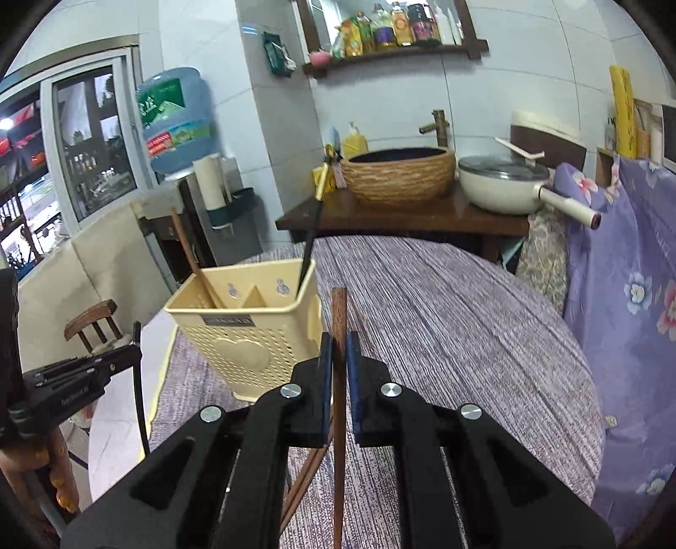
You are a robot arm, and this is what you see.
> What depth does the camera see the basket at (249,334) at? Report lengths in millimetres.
Approximately 203 mm
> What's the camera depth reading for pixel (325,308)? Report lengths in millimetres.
Approximately 414 mm
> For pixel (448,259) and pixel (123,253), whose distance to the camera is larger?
Pixel (123,253)
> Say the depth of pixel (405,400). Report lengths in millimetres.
Approximately 70 mm
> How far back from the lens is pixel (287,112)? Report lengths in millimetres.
Approximately 857 mm
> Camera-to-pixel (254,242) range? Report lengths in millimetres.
Approximately 1022 mm
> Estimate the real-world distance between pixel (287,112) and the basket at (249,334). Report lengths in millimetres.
Approximately 947 mm
